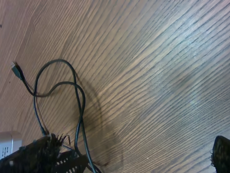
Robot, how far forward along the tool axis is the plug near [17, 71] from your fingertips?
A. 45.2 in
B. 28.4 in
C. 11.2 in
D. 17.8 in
C

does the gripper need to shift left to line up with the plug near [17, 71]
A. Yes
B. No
A

